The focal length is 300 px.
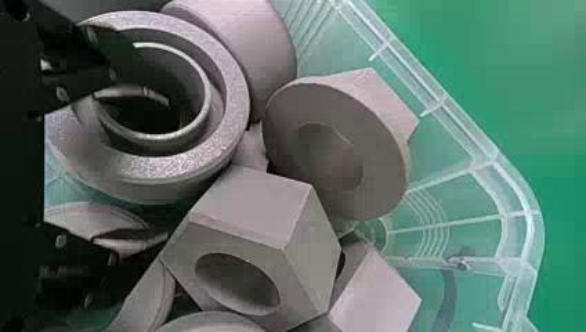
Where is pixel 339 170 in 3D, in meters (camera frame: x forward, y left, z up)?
(0.183, -0.027, -0.001)

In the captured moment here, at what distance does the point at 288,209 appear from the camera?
0.150 meters

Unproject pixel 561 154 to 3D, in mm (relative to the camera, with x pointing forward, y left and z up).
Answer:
(468, -425, 23)

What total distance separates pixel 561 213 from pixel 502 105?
176 millimetres

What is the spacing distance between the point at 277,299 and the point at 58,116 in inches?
5.54

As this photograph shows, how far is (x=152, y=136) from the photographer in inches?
5.63

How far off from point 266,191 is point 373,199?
6.3cm

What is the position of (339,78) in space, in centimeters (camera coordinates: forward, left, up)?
(15.8, -2.4, 4.8)

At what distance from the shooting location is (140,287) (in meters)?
0.164

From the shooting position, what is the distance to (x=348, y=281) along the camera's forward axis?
177 mm

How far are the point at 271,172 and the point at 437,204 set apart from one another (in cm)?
12.9

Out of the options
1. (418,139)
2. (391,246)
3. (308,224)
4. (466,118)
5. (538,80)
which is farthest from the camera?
(538,80)

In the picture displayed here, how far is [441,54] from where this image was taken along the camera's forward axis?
1.455 ft

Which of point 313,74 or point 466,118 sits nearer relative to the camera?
point 466,118

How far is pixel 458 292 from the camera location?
0.594 feet

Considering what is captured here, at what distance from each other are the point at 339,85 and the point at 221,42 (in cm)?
8.1

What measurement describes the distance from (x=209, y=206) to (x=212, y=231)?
0.52 inches

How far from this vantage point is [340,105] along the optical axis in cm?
15.0

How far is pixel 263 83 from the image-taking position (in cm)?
19.4

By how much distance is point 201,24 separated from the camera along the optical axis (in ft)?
0.578

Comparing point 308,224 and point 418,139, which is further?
point 418,139

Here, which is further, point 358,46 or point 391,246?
point 391,246

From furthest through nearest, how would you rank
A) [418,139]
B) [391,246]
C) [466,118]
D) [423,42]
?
[423,42] > [391,246] > [418,139] > [466,118]
